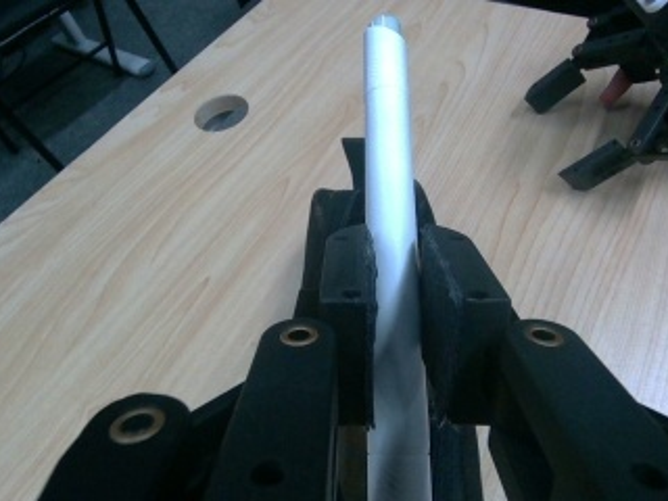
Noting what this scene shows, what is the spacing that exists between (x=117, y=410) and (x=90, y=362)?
0.26 meters

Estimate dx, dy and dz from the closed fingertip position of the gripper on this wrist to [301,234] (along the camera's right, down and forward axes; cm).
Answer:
(-3.7, -1.9, 20.6)

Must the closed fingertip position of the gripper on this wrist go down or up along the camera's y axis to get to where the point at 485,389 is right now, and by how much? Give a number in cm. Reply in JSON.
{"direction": "down", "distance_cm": 1.7}

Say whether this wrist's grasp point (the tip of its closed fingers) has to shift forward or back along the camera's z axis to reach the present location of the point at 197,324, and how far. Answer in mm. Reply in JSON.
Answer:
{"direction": "forward", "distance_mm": 177}

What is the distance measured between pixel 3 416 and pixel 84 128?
4.528 feet

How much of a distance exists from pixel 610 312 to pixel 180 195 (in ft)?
1.01

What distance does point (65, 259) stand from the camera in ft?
1.11

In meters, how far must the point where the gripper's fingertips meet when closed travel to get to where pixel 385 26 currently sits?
0.09

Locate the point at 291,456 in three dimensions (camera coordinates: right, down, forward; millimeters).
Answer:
(-5, 24, 52)

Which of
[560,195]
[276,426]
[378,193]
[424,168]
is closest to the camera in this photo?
[276,426]

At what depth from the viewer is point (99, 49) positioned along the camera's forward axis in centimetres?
141.2

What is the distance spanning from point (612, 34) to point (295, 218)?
0.26 m

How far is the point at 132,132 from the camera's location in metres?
0.41

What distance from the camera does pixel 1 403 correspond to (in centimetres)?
27.9

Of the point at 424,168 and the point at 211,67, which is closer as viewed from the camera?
the point at 424,168

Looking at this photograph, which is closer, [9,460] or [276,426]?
[276,426]

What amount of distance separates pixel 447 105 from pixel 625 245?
0.18 m

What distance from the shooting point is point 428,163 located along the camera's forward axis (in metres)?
0.34

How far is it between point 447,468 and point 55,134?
1626 millimetres

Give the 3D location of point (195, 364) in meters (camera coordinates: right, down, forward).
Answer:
(-0.083, 0.068, 0.275)

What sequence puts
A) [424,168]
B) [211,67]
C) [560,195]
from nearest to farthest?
[560,195] → [424,168] → [211,67]

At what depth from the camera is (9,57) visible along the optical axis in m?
1.76

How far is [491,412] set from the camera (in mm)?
80

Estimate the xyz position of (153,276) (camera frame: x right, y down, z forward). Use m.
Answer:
(-0.124, 0.018, 0.316)

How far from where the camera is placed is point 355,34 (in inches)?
17.74

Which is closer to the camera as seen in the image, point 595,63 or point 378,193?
point 378,193

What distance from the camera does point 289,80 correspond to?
42.3 cm
